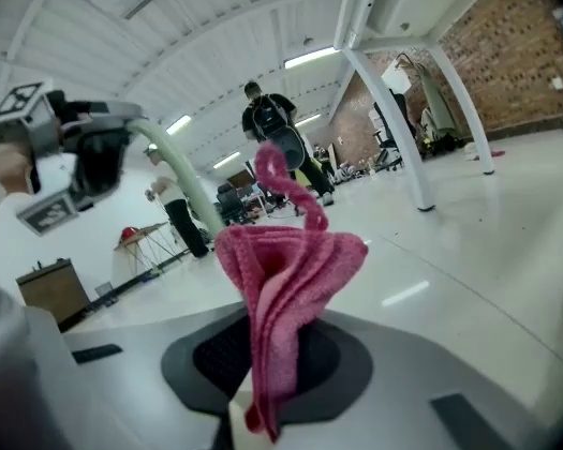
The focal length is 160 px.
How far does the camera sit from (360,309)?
0.955ft

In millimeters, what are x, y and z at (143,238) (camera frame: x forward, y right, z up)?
(2530, -2677, -273)

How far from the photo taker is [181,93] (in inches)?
86.92

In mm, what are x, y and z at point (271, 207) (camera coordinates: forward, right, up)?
(5257, -310, 578)

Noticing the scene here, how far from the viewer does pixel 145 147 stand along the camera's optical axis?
9.682 feet

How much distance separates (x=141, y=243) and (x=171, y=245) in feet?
2.707

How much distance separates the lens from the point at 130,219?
247.4cm

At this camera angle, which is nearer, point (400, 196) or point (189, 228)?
point (400, 196)

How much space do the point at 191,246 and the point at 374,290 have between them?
6.908 ft

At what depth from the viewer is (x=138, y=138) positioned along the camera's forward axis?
2.539 meters

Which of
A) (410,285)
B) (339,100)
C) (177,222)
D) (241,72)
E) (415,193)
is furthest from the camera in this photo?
(339,100)

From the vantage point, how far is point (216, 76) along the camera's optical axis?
2.221m

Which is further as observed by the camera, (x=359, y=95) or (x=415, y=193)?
(x=359, y=95)

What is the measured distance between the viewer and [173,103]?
7.579 feet

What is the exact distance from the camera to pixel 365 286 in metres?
0.348

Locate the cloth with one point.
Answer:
(286,269)

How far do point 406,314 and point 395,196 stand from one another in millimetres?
883

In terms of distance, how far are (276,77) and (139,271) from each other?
4.773m
